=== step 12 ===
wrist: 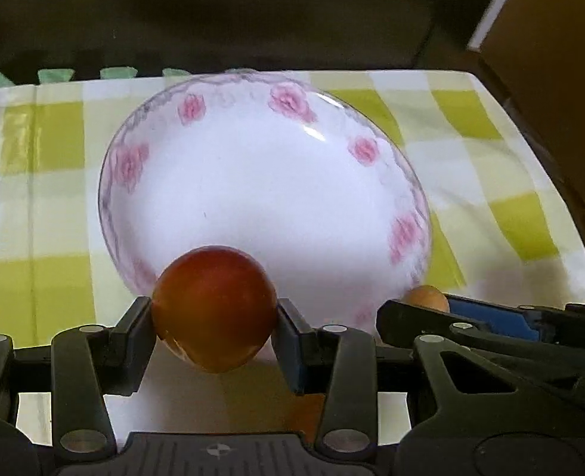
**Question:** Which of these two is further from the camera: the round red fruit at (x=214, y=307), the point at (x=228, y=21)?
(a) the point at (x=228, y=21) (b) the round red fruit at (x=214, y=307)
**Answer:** a

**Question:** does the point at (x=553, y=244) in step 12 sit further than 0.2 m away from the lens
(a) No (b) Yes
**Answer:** b

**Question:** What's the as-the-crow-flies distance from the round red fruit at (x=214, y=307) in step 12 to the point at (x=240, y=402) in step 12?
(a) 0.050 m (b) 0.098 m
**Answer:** b

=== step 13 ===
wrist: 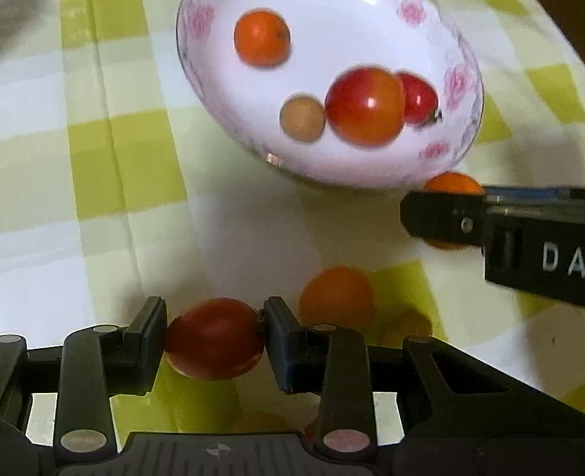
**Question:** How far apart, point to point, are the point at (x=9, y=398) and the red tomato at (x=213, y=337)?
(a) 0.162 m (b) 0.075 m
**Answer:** b

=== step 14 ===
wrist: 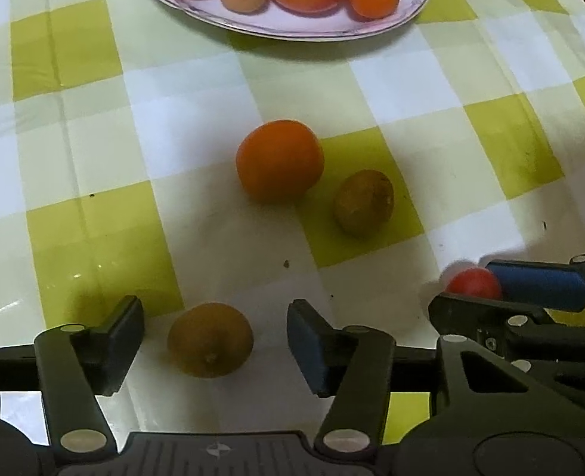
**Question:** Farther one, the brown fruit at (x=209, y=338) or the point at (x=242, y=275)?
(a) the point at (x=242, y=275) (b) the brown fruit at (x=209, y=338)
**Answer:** a

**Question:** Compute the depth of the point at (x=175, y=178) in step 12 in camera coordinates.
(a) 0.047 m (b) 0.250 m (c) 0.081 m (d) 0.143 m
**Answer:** b

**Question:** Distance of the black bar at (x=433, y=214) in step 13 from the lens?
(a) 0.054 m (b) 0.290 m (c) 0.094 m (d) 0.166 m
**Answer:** d

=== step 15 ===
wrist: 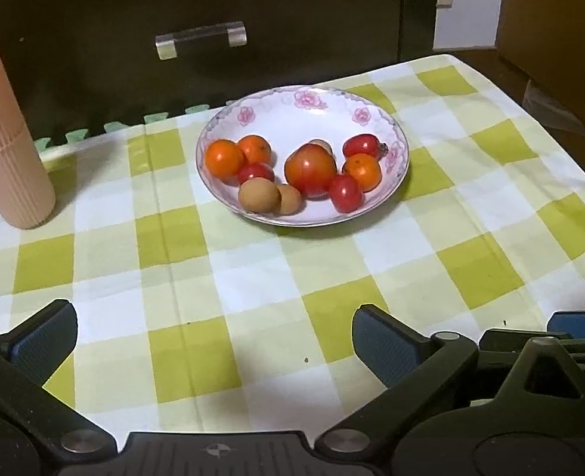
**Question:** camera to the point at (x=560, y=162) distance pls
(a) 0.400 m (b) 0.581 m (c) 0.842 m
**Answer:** a

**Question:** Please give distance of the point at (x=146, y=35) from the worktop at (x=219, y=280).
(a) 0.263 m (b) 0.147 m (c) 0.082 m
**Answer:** a

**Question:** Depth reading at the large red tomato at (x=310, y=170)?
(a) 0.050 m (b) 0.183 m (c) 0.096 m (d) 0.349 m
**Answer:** d

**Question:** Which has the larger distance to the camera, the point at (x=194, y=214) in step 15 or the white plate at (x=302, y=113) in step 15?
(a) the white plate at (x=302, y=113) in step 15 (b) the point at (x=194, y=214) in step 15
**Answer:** a

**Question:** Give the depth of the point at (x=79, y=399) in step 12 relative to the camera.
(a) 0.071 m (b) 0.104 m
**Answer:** a

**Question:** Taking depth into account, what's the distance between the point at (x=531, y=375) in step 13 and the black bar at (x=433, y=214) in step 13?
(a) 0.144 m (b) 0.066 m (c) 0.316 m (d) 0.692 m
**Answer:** a

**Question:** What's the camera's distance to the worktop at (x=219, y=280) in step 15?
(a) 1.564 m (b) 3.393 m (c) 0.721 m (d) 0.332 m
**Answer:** d

